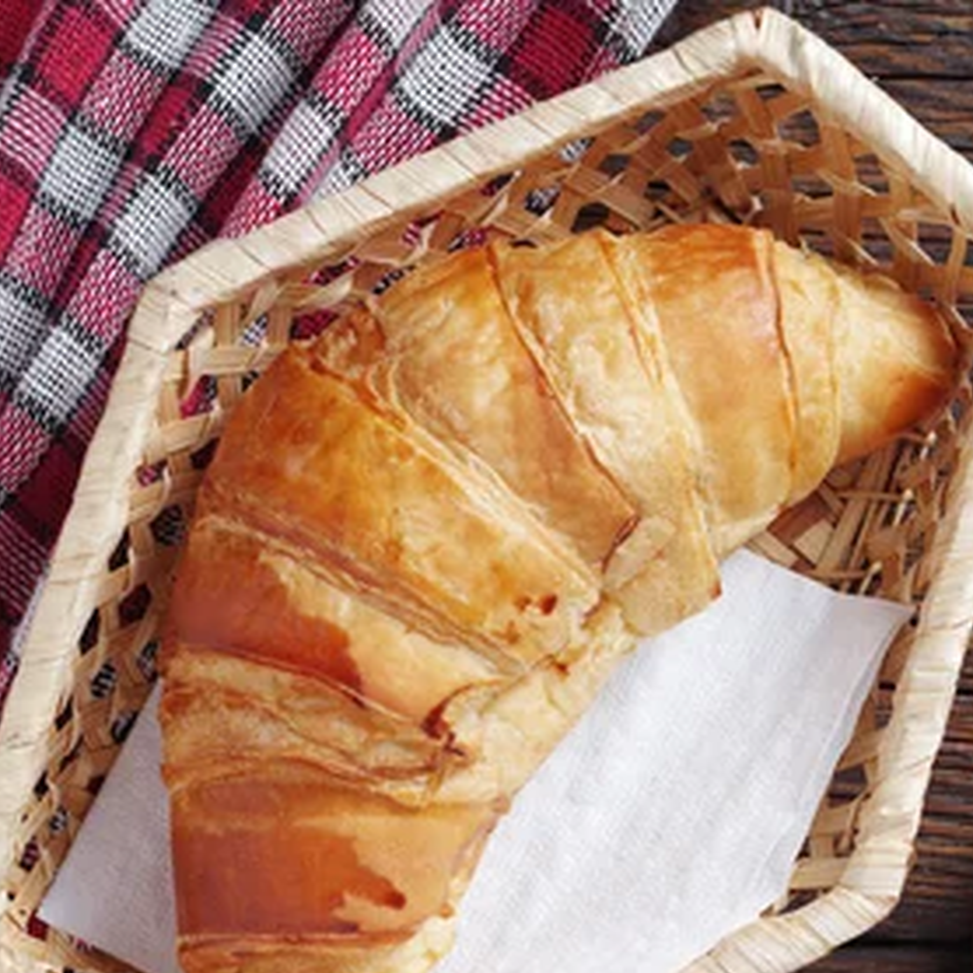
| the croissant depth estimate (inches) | 16.5 |
